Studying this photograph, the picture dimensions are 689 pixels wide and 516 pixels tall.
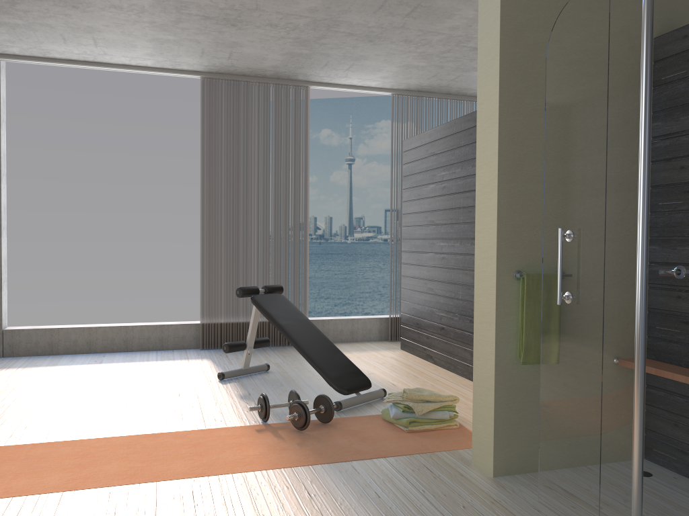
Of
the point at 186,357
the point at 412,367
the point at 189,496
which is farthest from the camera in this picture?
the point at 186,357

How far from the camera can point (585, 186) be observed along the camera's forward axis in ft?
7.35

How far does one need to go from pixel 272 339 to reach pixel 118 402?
2348 mm

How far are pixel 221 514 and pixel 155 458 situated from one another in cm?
76

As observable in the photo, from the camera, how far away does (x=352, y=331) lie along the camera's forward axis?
655 centimetres

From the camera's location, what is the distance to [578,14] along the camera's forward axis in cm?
227

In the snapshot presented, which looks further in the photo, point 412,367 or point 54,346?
point 54,346

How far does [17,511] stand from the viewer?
2414 millimetres

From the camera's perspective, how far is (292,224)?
628 cm

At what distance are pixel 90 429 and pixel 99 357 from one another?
226 centimetres

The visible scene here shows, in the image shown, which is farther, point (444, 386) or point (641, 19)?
point (444, 386)

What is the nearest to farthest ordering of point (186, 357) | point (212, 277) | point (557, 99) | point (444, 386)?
point (557, 99) → point (444, 386) → point (186, 357) → point (212, 277)

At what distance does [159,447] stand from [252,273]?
3073 millimetres

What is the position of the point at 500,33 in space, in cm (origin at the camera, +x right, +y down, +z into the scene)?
(72, -104, 275)

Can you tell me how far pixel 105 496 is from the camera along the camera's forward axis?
8.42 ft

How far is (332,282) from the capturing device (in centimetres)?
3640

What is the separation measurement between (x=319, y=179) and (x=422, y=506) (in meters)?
34.5

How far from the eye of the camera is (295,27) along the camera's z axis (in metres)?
4.64

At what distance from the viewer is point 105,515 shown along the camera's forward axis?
239 cm

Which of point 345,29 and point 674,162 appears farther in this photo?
point 345,29

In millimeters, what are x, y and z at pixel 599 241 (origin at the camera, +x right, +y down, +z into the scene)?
(926, -60, 2164)

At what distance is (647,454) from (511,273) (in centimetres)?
102

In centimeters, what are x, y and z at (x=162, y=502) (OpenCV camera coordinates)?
(-76, 103, 250)
